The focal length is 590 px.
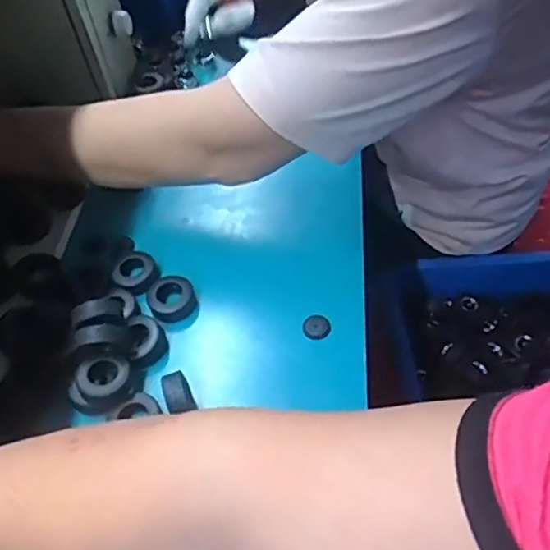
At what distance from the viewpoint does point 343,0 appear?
0.396m

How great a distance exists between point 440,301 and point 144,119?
1.481 feet

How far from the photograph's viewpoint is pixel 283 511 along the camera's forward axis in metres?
0.230

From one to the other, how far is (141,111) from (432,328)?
1.430 feet

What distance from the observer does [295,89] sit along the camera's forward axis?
412 mm

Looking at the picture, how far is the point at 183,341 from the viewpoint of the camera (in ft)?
2.114

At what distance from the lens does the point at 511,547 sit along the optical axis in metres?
0.191

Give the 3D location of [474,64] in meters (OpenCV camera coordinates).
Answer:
(0.143, -0.152, 0.423)

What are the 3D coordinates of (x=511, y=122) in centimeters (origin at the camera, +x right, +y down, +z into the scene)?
(23.9, -15.4, 59.4)

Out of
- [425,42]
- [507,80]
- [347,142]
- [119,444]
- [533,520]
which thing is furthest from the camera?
[507,80]

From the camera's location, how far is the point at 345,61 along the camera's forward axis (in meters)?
0.403

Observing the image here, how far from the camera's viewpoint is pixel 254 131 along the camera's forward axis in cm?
43.1

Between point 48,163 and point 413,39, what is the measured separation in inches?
12.80

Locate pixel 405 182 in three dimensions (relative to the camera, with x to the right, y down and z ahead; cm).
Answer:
(15.2, -10.8, 68.6)

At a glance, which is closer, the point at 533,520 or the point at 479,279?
the point at 533,520

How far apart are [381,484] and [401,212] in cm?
53.5

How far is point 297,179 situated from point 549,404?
0.390 metres

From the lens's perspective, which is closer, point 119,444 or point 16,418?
point 119,444

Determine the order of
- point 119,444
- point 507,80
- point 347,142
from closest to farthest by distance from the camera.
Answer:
point 119,444 < point 347,142 < point 507,80

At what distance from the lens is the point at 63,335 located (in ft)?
1.451

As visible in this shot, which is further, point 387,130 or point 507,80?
point 507,80

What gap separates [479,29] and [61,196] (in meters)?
0.394

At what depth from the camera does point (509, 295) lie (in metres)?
0.761
